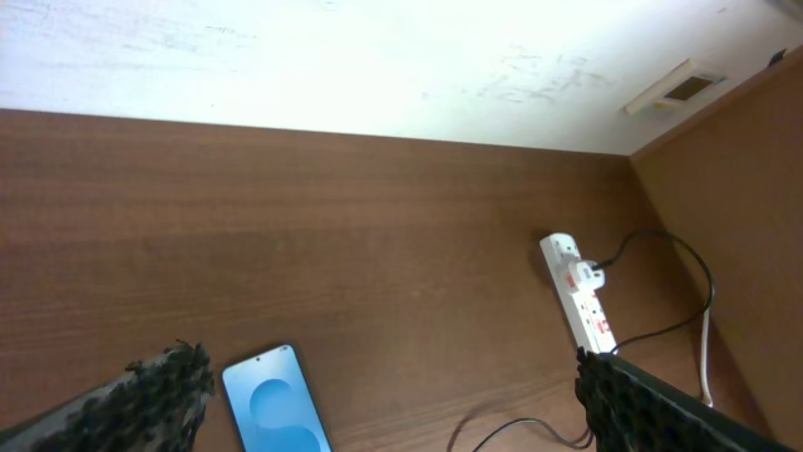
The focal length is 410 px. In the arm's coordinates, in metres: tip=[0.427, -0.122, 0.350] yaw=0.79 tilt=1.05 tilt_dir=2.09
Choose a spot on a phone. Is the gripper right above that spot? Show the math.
Phone: at (280, 426)
Where the gripper would land: (234, 438)
Gap right in the picture ≈ 0.040 m
Gap up in the picture ≈ 0.013 m
Picture right, in the arm's axes = (cos(yaw), sin(yaw)) = (cos(0.79), sin(0.79)) = (0.704, 0.710)
Picture up, in the arm's axes = (-sin(yaw), cos(yaw)) = (-0.710, 0.704)
Move = gap right × picture right + gap up × picture up = 0.040 × (0.704, 0.710) + 0.013 × (-0.710, 0.704) = (0.019, 0.038) m
Target = tip + move = (0.427, -0.122) + (0.019, 0.038) = (0.446, -0.084) m
Length of the move = √(0.019² + 0.038²) = 0.042 m
Lined up (within 0.02 m)? 0.042 ≥ 0.02, so no
